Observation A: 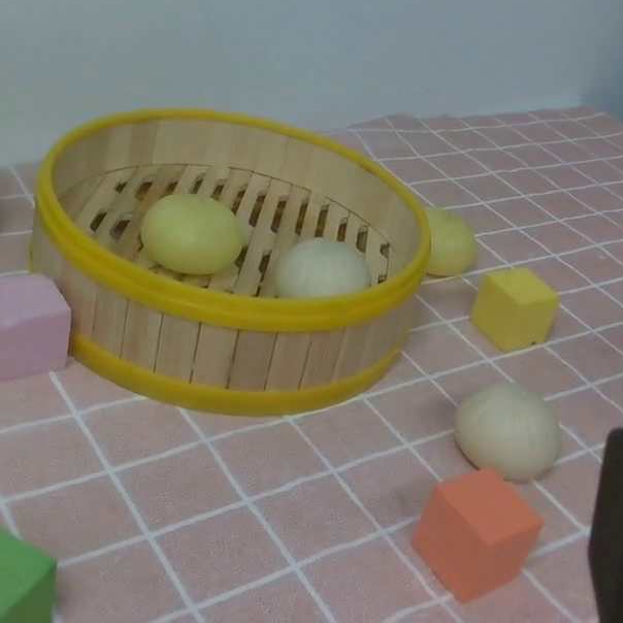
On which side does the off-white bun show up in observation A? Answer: Right.
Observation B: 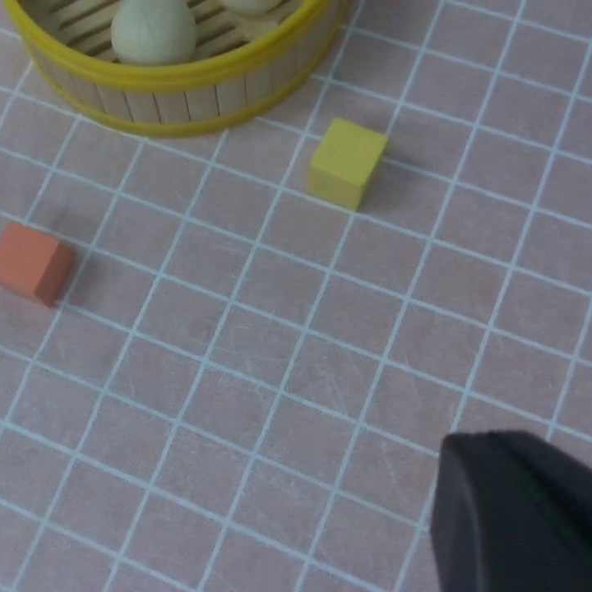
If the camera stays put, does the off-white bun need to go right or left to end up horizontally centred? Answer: Right.
